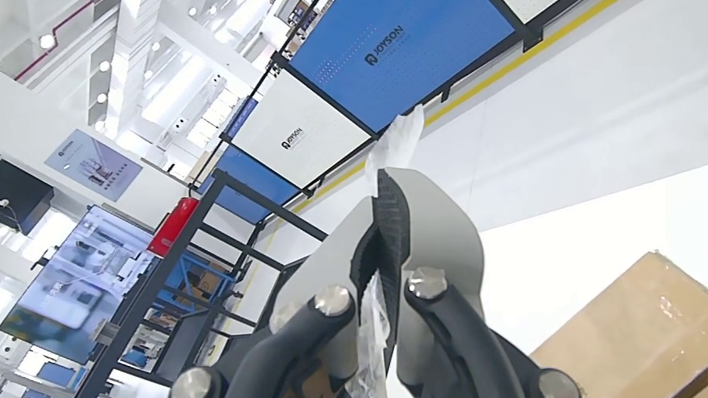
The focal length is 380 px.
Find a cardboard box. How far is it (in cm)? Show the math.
Pixel: (654, 331)
Endpoints: (593, 300), (676, 397)
Size in the image = √((676 - 593)² + (397 - 300)²) = 128 px
True size ≈ 10.1 cm
Depth = focal length × true size / size in the image = 380 × 10.1 / 128 = 30.0 cm
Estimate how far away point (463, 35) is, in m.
2.27
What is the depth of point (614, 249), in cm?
54.4
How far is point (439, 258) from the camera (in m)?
0.09
